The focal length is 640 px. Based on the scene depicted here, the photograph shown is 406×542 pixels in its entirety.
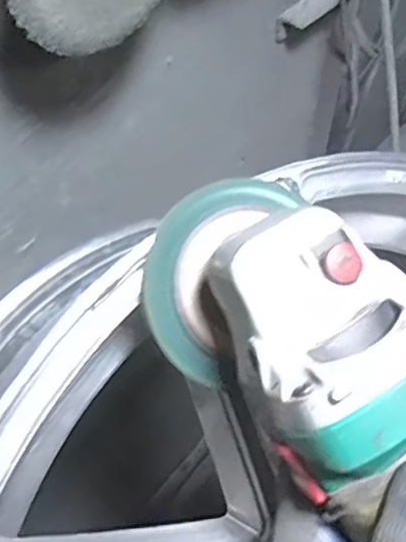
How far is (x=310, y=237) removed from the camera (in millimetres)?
238

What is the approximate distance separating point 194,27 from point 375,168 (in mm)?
267

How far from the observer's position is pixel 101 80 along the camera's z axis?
491mm

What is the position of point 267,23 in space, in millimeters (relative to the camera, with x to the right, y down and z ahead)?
(66, -252, 634)

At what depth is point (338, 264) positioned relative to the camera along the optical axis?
0.748 ft

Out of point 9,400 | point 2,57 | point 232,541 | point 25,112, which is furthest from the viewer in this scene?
point 25,112

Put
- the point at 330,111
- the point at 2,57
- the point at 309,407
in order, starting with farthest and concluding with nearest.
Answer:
the point at 330,111 → the point at 2,57 → the point at 309,407

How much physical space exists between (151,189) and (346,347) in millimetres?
447

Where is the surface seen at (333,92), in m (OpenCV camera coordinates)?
(0.169, -0.231, 0.806)

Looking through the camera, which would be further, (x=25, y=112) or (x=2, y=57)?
(x=25, y=112)

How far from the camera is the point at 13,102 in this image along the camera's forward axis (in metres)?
0.439

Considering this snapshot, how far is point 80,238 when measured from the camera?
59.5 cm

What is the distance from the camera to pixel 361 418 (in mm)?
211

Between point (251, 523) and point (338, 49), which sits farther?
point (338, 49)

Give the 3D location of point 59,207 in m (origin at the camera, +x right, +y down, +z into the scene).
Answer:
(-0.120, -0.055, 0.550)

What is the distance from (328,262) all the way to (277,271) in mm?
19

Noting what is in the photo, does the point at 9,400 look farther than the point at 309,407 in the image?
Yes

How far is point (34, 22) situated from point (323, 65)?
1.662ft

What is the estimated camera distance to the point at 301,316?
226 millimetres

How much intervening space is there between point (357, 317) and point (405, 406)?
0.034 meters

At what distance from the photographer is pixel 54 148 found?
0.500 meters

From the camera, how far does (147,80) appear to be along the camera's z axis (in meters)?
0.534

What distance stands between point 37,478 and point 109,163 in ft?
1.040
